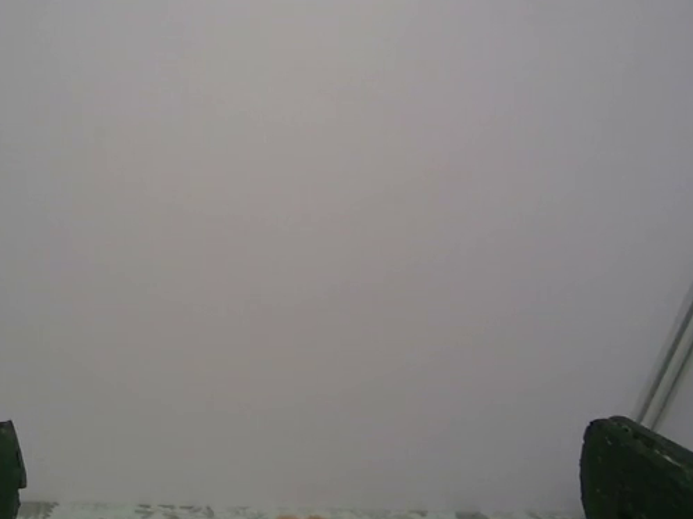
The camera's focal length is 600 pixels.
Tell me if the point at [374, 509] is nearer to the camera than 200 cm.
Yes
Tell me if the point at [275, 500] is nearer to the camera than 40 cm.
No
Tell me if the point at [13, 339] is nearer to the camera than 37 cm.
No
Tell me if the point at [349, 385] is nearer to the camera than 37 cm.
No
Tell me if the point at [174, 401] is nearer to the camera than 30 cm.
No
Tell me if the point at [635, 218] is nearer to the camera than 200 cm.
Yes
